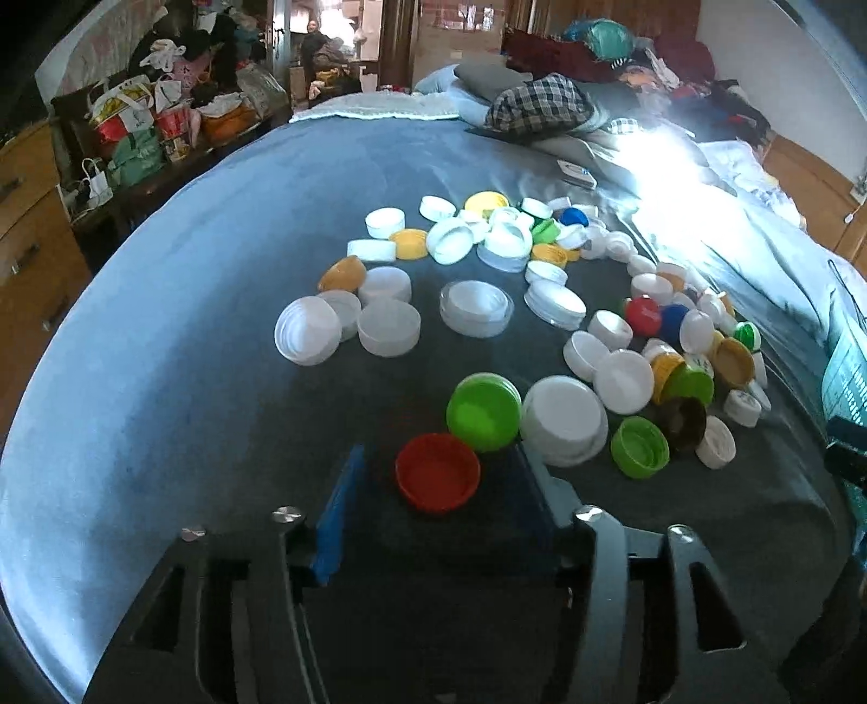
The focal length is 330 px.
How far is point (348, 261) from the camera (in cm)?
18.5
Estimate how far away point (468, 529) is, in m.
0.111
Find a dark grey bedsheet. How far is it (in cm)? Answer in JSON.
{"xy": [163, 379], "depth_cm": 13.4}
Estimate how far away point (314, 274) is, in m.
0.197
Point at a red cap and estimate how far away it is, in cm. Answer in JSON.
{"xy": [438, 480], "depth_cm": 11.7}
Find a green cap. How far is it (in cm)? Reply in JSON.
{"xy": [484, 412], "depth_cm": 12.4}
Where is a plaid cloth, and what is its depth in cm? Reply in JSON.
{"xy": [537, 106], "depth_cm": 50.8}
